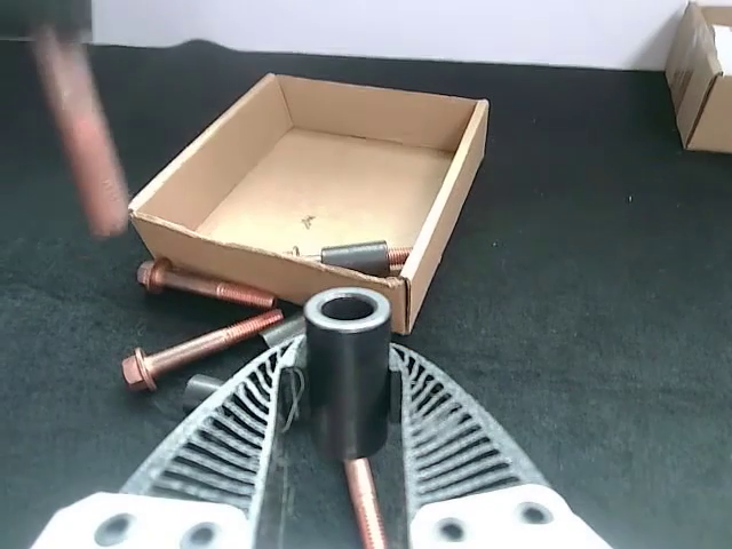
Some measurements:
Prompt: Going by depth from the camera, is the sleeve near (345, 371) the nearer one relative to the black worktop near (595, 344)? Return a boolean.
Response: True

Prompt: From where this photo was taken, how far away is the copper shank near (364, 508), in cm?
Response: ~21.3 cm

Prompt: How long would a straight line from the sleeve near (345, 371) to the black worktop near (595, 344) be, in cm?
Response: ~18.6 cm

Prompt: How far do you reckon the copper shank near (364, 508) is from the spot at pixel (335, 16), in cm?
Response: ~44.2 cm

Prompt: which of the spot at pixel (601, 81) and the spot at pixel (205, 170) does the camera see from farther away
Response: The spot at pixel (601, 81)

